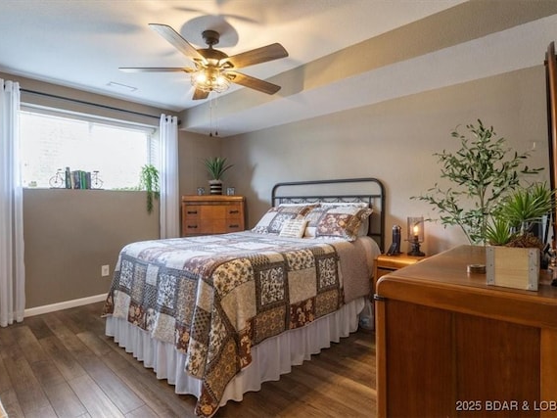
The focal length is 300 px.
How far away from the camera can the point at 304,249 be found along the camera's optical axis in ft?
8.00

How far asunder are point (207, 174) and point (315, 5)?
132 inches

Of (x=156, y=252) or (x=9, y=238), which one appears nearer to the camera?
(x=156, y=252)

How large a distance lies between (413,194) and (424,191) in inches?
4.3

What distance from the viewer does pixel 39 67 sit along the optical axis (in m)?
3.09

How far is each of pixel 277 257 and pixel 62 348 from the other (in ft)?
6.60

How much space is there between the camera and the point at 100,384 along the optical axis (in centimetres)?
205

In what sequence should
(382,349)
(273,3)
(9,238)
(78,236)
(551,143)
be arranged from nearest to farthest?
(382,349) < (551,143) < (273,3) < (9,238) < (78,236)

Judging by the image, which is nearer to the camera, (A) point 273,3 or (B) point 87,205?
(A) point 273,3

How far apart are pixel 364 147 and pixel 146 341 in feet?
9.26

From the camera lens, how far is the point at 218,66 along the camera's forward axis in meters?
2.32

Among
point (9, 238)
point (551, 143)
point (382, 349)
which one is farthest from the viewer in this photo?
point (9, 238)

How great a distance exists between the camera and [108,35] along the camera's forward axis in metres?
2.49

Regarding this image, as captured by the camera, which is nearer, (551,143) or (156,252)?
(551,143)

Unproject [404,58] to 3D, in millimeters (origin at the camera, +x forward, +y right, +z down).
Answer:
(2287, 956, -1140)

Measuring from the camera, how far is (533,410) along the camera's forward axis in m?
0.71

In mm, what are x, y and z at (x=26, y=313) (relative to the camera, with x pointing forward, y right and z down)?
(3312, -2704, 1127)

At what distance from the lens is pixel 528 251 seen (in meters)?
0.80

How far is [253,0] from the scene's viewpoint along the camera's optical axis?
205 centimetres

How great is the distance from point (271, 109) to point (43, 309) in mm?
3419

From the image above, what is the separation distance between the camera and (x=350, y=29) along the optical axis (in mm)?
2353

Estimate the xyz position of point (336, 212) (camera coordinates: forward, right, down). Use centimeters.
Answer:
(317, 60, 4)

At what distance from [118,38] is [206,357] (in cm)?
255
